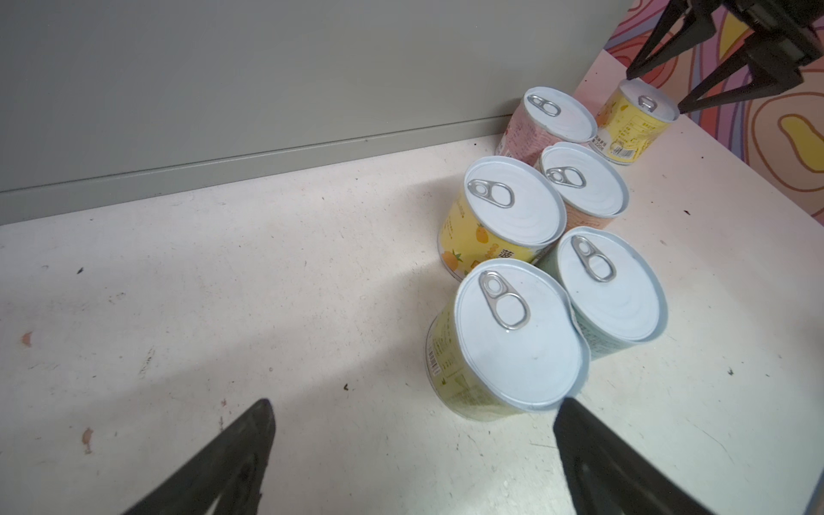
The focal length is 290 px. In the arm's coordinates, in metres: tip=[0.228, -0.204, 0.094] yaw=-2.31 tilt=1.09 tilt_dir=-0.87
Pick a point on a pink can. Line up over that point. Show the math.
Pink can: at (550, 119)
Where the gripper would land: (376, 441)
Error right in the picture ~ 0.136 m
Error up in the picture ~ 0.232 m
Picture right, in the arm's axes = (cos(yaw), sin(yaw)) = (cos(-2.31), sin(-2.31)) = (-0.674, -0.739)
Picture up, in the arm's axes = (-sin(yaw), cos(yaw)) = (0.739, -0.674)
Move = error right * picture right + error up * picture up = 0.136 * (-0.674, -0.739) + 0.232 * (0.739, -0.674) = (0.080, -0.257) m
Goal = tip + move = (0.228, -0.204) + (0.080, -0.257) = (0.308, -0.461) m
Distance to move = sqrt(0.080**2 + (-0.257)**2) = 0.269 m
Lined up before the move (within 0.02 m)? 0.269 >= 0.02, so no
